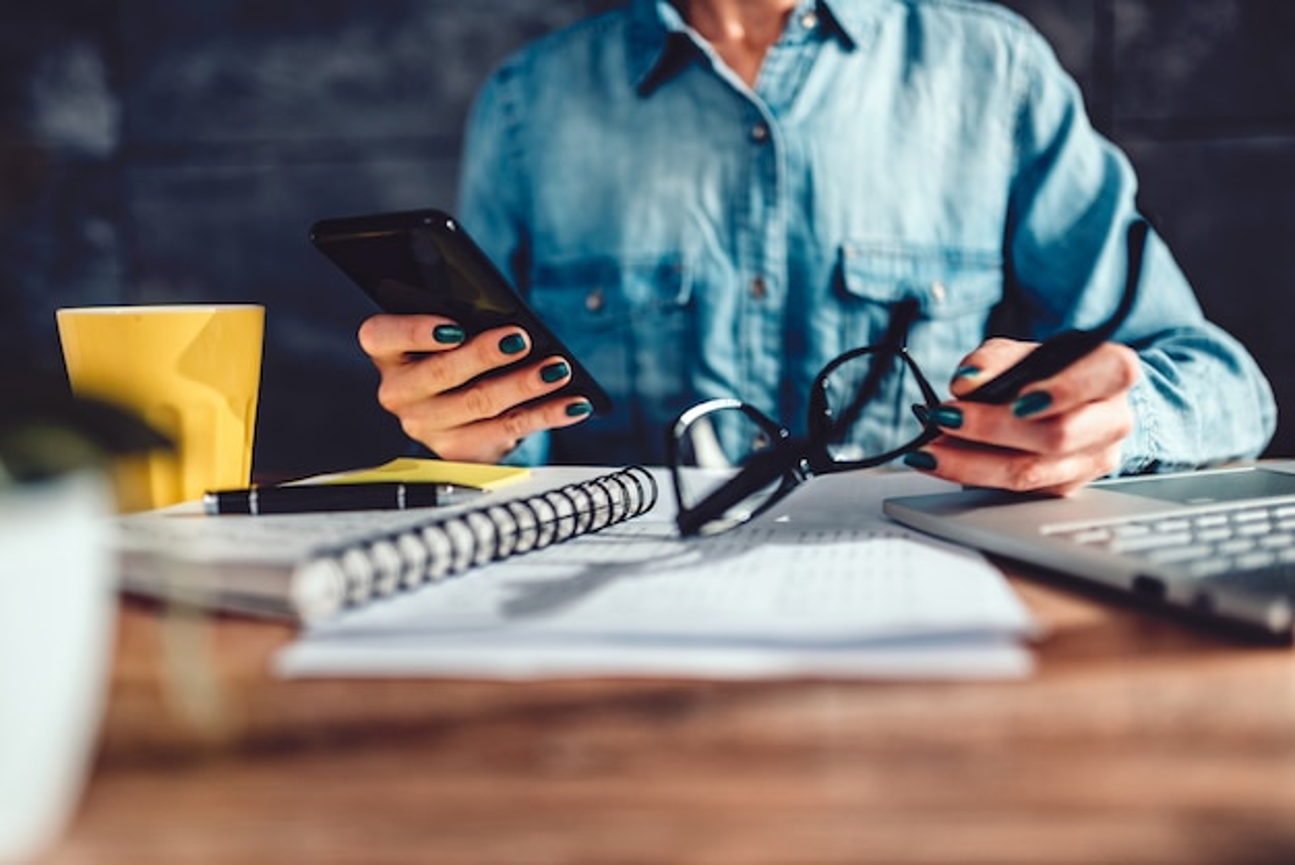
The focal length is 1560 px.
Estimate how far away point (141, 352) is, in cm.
63.8
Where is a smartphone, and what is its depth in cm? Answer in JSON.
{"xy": [441, 282], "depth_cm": 68.4}
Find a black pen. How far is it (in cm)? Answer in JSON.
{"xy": [336, 497], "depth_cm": 59.4}
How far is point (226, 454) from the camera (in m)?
0.666
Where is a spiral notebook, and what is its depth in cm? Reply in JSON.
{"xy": [360, 545], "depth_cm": 49.6}
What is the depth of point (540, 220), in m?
1.025
